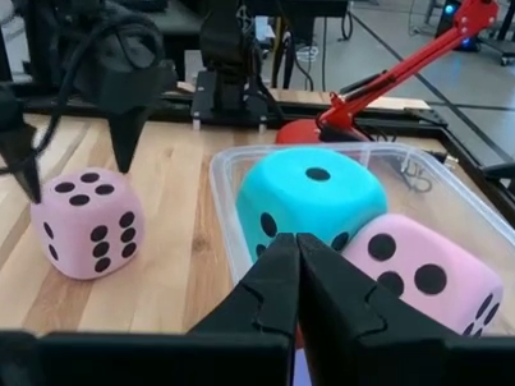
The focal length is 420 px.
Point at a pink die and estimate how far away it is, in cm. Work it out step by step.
Position in the image: (86, 219)
Endpoints: (41, 239), (141, 205)
Apparent span = √((141 - 41)² + (239 - 205)²) = 106 px
Real span ≈ 9.2 cm
Distance from the camera = focal length · real span / apparent span = 420 · 9.2 / 106 = 36.5 cm
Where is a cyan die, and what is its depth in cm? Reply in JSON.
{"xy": [311, 193], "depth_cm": 26.3}
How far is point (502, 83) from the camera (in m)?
3.669
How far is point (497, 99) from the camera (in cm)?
335.7
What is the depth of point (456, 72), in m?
3.831
